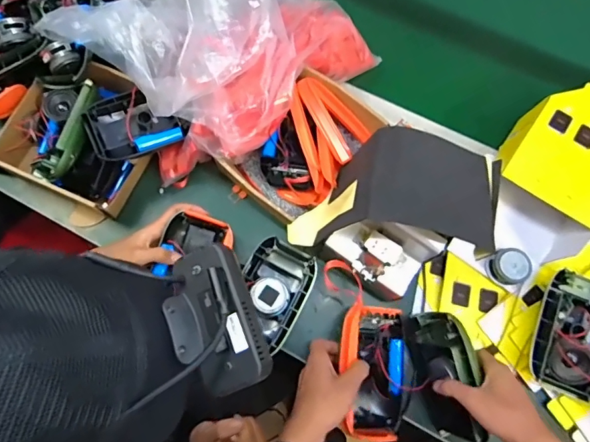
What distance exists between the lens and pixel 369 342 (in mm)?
621

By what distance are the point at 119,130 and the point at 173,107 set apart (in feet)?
0.38

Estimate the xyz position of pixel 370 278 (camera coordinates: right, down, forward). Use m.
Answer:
(0.100, 0.076, 0.608)

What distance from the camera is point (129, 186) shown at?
661mm

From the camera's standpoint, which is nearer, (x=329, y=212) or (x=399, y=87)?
(x=329, y=212)

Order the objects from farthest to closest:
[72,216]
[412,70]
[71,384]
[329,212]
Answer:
[412,70]
[72,216]
[329,212]
[71,384]

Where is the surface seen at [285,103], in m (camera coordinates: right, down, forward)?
(-0.015, -0.171, 0.639)

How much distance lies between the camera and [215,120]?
1.950ft

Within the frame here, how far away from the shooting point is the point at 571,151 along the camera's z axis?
2.064 ft

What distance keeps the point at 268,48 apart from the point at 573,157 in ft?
1.46

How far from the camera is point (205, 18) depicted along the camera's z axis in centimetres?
57.6

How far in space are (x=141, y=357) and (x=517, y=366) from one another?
544 mm

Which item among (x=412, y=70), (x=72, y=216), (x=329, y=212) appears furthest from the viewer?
(x=412, y=70)

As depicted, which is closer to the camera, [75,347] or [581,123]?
[75,347]

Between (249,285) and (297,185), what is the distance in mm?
162

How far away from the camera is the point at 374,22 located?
782 millimetres

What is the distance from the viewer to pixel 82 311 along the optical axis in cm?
27.3

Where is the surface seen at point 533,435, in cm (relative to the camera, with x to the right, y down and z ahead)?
(24.7, 22.2, 49.5)

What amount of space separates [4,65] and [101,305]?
0.53 metres

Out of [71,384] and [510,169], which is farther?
[510,169]

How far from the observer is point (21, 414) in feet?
0.74

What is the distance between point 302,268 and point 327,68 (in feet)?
1.02

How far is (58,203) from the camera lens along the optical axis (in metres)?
0.69
